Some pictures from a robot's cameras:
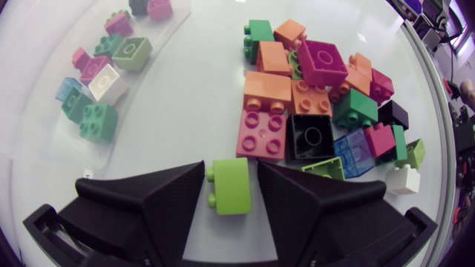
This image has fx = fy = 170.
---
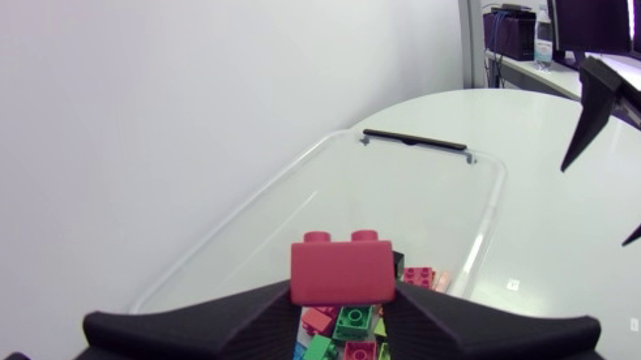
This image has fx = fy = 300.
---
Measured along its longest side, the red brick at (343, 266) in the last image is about 3.1 centimetres.
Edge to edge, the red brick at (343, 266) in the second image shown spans 1.9 centimetres.
